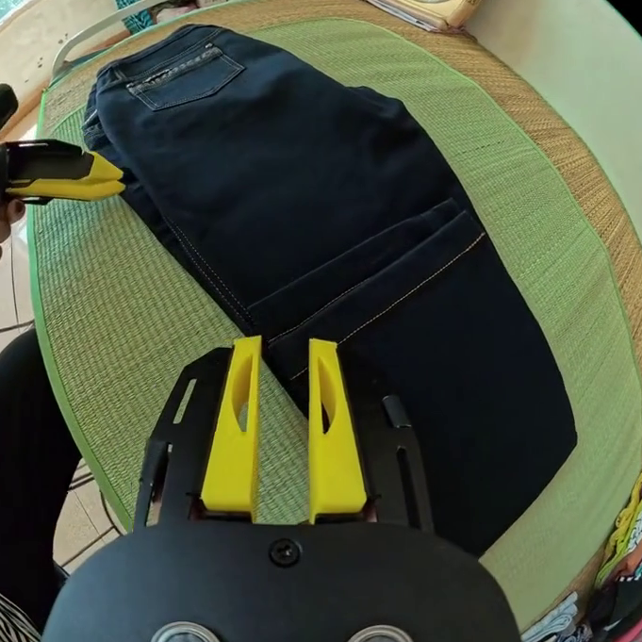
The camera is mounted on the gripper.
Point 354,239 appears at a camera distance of 7.2 inches.
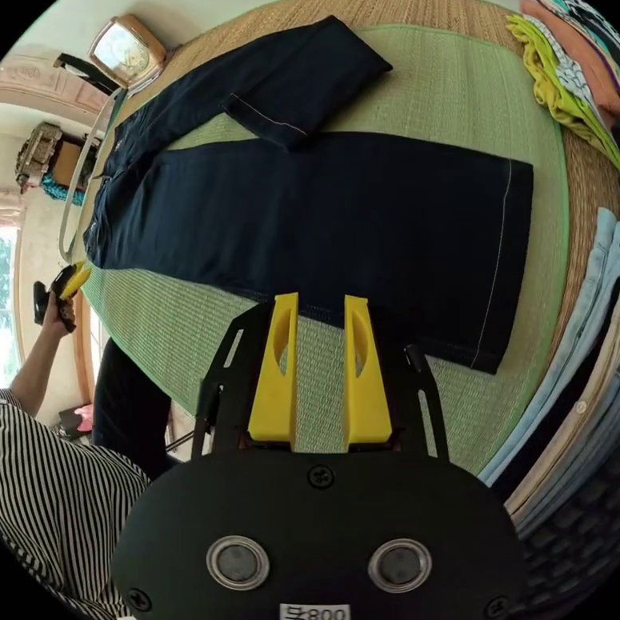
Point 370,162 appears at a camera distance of 6.7 inches.
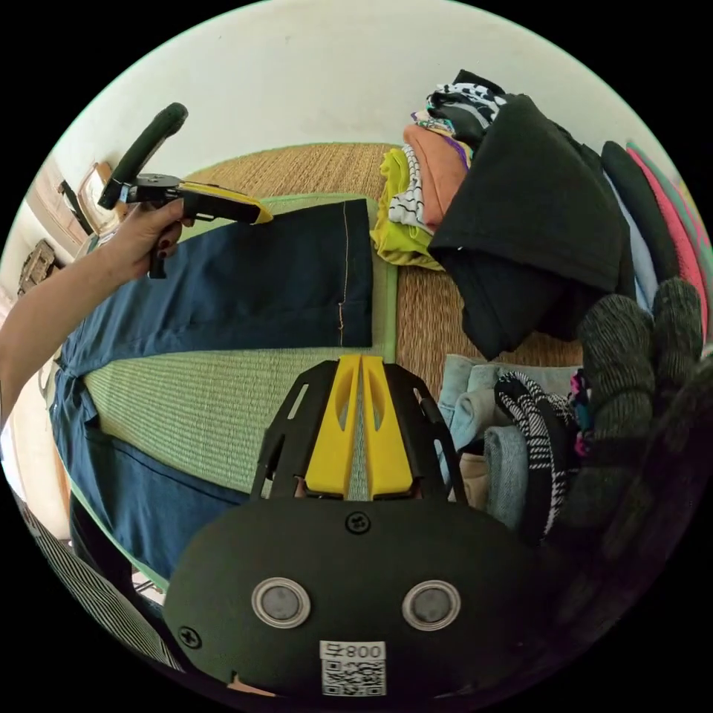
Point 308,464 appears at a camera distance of 2.5 inches.
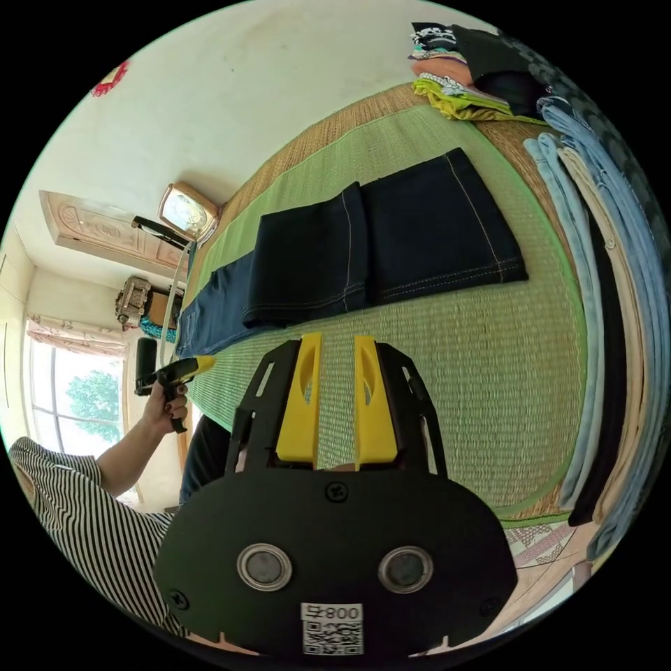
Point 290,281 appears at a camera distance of 9.3 inches.
